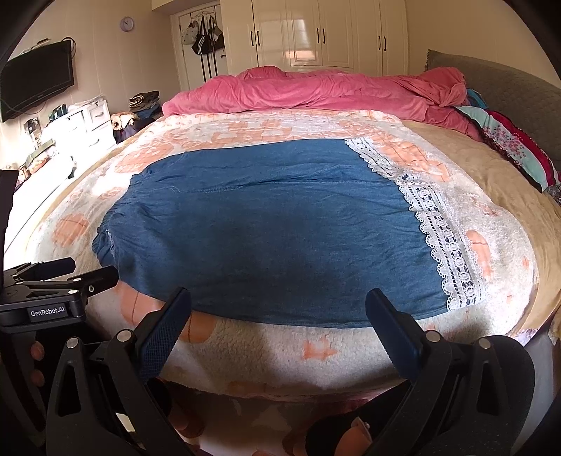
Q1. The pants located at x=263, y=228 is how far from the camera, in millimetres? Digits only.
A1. 239

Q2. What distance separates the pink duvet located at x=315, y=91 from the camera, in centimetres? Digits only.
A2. 75.5

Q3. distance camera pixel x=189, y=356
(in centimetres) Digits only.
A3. 17.1

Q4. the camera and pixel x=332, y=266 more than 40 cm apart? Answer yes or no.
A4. no

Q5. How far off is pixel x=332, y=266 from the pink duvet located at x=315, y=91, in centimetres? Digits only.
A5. 83.3

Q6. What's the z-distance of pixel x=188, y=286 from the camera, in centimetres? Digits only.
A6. 19.0

